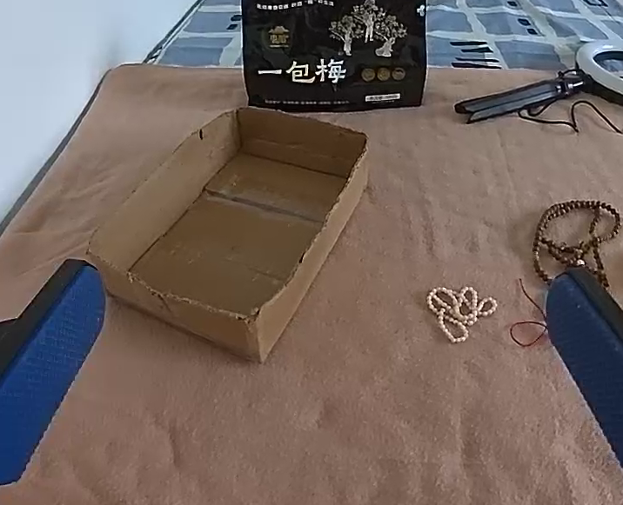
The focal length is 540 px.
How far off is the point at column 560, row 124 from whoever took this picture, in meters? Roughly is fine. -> Approx. 0.64 meters.
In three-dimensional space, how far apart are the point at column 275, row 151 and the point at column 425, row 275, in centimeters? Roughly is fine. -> Approx. 23 centimeters.
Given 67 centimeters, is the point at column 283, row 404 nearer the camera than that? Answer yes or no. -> Yes.
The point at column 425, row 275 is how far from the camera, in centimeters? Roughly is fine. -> Approx. 48 centimeters.
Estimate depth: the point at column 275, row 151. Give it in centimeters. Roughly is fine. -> Approx. 60 centimeters.
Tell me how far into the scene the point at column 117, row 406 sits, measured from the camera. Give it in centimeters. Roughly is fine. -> Approx. 39 centimeters.
